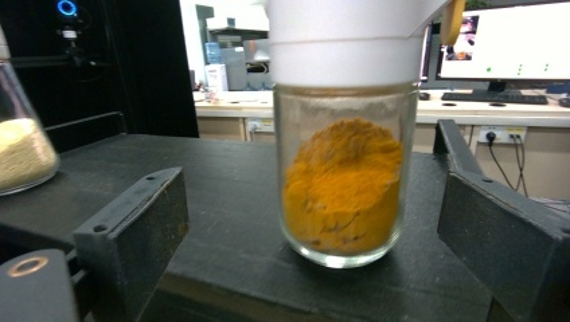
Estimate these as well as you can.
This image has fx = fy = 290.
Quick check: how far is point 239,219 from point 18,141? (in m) Best guess: 0.193 m.
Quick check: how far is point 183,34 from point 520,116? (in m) Best guess: 1.666 m.
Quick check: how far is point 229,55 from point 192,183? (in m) Best guess: 5.024 m.
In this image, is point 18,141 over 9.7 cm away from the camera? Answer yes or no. Yes.
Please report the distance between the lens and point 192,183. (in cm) I'd say 24.8 cm.
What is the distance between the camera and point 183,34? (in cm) The depth is 142.1 cm.
